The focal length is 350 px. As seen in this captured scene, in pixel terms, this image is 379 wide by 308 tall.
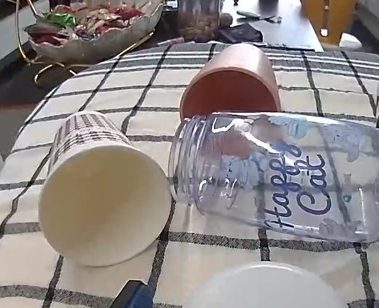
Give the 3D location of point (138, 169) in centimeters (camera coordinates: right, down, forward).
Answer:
(-2.7, 0.8, 18.2)

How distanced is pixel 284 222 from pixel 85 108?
25.3cm

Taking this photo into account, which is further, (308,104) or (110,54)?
(110,54)

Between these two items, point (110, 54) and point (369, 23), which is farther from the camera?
point (369, 23)

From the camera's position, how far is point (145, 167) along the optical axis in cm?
18.2

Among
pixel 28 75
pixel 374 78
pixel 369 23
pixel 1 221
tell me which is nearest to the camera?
pixel 1 221

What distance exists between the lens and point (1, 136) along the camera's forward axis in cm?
66.4

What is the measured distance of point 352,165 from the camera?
0.160 meters

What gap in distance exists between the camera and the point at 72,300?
17.8cm

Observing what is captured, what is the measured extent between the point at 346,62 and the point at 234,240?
0.338 m

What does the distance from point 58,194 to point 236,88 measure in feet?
0.459

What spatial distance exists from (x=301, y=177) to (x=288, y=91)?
0.217 metres

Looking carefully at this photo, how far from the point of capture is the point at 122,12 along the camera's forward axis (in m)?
0.688

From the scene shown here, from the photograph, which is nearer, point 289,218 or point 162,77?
point 289,218

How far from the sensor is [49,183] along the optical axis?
16.3cm

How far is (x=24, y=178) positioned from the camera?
27.2 cm

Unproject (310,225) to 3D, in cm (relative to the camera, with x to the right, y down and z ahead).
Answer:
(6.2, 3.7, 17.2)

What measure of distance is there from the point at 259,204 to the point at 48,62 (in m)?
0.570

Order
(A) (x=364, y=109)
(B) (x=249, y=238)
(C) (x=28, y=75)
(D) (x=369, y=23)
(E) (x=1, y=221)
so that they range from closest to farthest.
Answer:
(B) (x=249, y=238)
(E) (x=1, y=221)
(A) (x=364, y=109)
(C) (x=28, y=75)
(D) (x=369, y=23)

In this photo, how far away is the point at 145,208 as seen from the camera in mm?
197

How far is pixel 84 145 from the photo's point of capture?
17.4 cm

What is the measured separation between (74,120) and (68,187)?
0.073 metres

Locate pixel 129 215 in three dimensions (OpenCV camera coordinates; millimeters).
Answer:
(-34, 33, 196)
